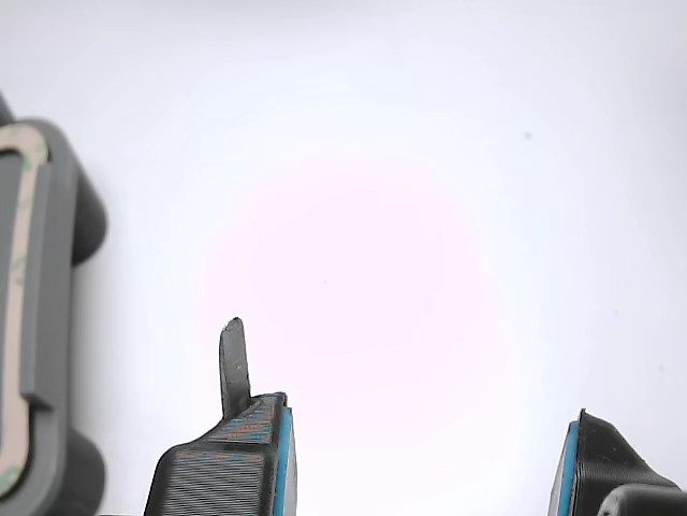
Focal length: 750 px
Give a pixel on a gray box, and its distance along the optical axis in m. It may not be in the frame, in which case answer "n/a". 53,248, 0.251 m
